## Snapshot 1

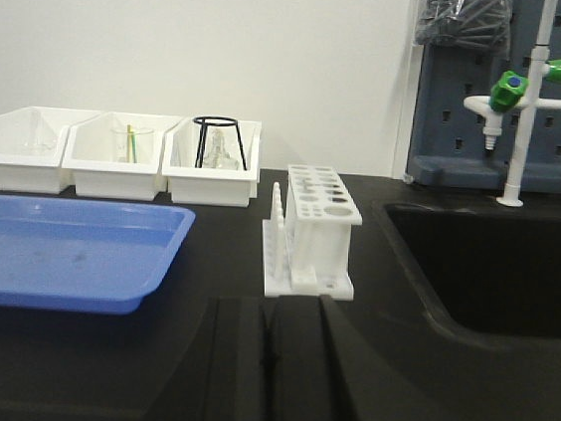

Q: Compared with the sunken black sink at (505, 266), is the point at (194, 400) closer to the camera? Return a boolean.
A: true
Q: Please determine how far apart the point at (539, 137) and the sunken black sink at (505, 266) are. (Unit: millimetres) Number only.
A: 310
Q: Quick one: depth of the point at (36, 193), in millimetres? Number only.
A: 820
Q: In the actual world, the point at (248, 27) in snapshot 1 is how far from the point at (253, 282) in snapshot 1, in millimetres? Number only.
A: 623
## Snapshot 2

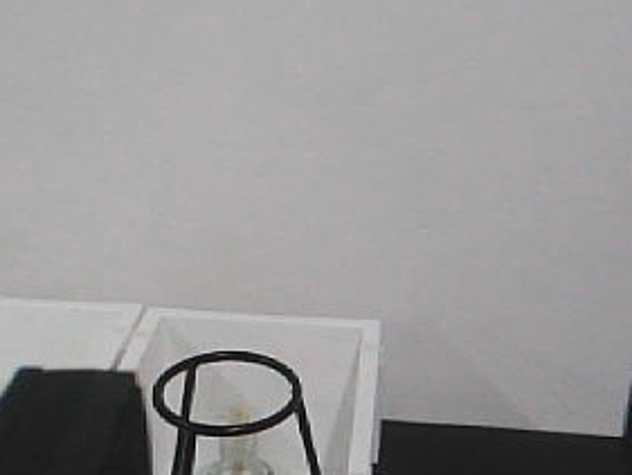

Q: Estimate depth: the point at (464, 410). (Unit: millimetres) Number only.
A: 827
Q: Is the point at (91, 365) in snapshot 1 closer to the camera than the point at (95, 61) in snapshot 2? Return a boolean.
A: true
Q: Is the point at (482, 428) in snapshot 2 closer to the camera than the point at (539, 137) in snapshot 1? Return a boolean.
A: true
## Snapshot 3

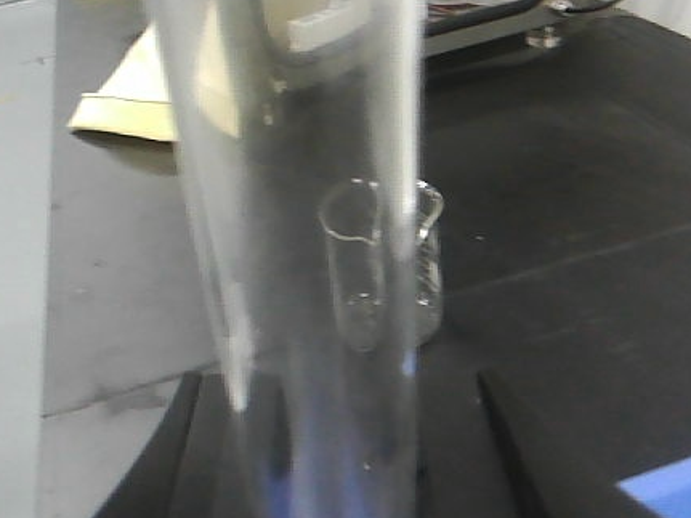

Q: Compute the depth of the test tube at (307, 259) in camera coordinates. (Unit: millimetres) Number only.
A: 85
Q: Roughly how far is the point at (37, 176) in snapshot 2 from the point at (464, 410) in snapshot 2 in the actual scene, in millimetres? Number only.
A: 350
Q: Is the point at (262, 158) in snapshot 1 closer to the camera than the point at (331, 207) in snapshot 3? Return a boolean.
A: false
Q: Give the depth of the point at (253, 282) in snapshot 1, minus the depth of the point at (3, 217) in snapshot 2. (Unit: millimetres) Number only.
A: -236
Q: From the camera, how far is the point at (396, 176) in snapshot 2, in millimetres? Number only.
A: 760
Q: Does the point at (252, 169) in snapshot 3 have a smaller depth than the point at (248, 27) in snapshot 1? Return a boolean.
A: true
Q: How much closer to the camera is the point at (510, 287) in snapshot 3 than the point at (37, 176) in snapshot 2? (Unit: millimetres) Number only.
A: 192
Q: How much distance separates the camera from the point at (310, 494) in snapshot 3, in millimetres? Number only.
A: 96
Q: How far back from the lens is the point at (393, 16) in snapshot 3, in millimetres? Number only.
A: 78
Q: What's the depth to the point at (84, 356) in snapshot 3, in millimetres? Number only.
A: 572
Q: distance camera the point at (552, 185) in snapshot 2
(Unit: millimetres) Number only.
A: 750
